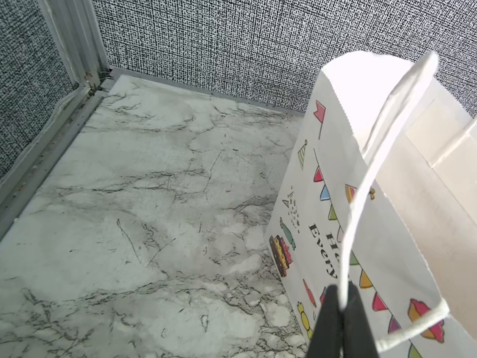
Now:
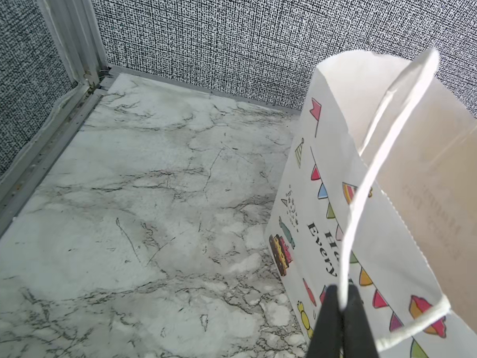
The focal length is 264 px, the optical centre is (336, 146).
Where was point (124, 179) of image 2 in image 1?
[124, 180]
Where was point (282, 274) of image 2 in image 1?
[283, 275]
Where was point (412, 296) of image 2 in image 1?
[411, 300]
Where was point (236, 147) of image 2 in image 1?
[236, 148]
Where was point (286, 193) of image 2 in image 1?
[287, 194]
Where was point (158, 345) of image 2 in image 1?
[159, 346]
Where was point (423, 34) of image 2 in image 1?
[423, 35]
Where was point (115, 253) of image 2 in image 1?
[116, 254]
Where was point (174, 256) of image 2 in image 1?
[174, 257]
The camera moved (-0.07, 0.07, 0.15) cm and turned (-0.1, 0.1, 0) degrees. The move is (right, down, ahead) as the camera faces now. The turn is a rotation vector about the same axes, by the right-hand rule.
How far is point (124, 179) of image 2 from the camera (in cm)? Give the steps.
In image 1: (124, 180)
Lens distortion: small
Without the rotation = (124, 180) rotated by (0.1, -0.1, 0) degrees = (123, 180)
Disparity in x = 123 - 124 = -1 px, too small to triangulate
Depth by eye ≈ 33.5 cm
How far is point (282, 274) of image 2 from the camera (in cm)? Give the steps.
In image 1: (283, 275)
Lens distortion: small, but non-square pixels can throw off triangulation
Depth by eye ≈ 31.3 cm
